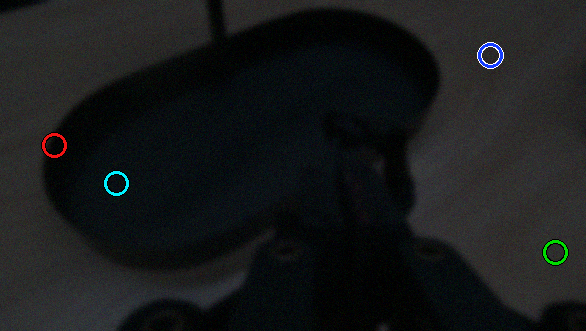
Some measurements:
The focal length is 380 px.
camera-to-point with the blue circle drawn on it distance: 359 millimetres.
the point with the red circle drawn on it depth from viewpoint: 239 millimetres.
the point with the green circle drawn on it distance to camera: 232 millimetres.
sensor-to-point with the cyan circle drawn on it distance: 253 millimetres.
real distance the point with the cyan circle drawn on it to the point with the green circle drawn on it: 290 millimetres.
